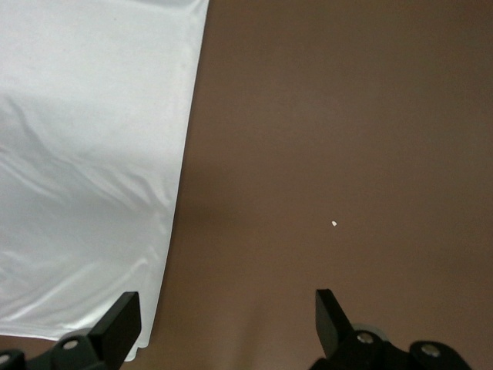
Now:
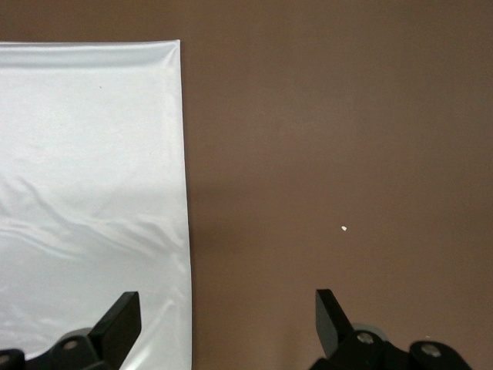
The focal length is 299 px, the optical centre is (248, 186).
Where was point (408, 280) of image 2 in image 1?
[384, 287]
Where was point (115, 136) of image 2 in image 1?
[121, 77]
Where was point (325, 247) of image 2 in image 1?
[311, 238]
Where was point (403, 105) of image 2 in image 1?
[422, 113]
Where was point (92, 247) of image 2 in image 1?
[73, 187]
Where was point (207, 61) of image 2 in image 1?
[235, 18]
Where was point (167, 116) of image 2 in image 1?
[180, 67]
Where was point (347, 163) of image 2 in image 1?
[353, 158]
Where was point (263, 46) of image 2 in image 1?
[297, 17]
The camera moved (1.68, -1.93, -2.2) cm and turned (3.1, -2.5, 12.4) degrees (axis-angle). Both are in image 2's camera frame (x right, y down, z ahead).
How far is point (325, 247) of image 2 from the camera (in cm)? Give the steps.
Same point in image 1: (311, 238)
Lens distortion: small
With the camera's turn undone = (311, 238) rotated by (-3.1, 2.5, -12.4) degrees = (337, 239)
Disparity in x = 337 - 325 = 12 px
Pixels from centre = 337 - 248 = 89 px
Depth = (focal length × move right - pixels from centre × move ahead) / disparity = (299 × 1.68 - 89 × (-2.2)) / 12 = (502.32 - (-195.8)) / 12 = 698.12 / 12 = 58.2 cm
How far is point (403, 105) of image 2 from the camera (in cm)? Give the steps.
Same point in image 1: (422, 113)
Lens distortion: small
With the camera's turn undone = (422, 113) rotated by (-3.1, 2.5, -12.4) degrees = (419, 91)
Disparity in x = 419 - 403 = 16 px
Pixels from centre = 419 - 248 = 171 px
Depth = (focal length × move right - pixels from centre × move ahead) / disparity = (299 × 1.68 - 171 × (-2.2)) / 16 = (502.32 - (-376.2)) / 16 = 878.52 / 16 = 54.9 cm
